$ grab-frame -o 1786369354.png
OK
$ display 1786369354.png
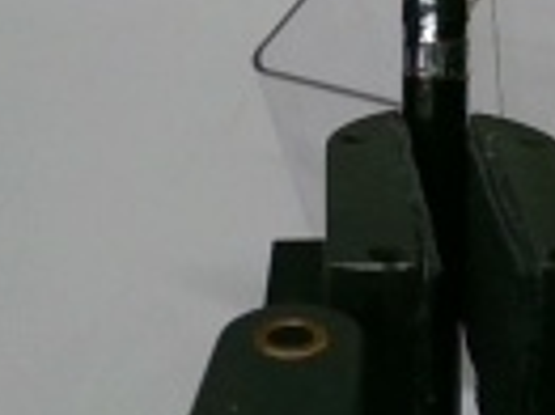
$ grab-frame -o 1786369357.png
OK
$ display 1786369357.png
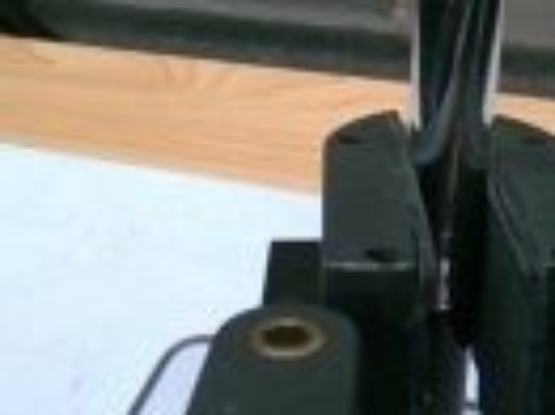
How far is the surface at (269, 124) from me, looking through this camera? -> 40.8 cm
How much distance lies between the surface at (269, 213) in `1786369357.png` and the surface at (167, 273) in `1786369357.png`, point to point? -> 4.2 cm
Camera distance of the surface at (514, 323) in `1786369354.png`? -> 7.8 cm
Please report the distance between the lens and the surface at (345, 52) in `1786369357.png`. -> 144.0 cm
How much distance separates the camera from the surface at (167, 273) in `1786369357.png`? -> 32.6 cm
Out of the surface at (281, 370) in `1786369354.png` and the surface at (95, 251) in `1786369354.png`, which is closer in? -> The surface at (281, 370) in `1786369354.png`
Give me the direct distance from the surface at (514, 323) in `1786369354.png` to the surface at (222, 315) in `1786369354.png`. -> 24.0 cm
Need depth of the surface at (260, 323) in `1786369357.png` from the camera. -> 7.4 cm
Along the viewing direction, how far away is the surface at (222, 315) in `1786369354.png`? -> 31.4 cm
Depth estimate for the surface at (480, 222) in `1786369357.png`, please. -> 9.4 cm
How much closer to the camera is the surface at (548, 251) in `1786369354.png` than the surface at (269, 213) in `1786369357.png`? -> 26.3 cm
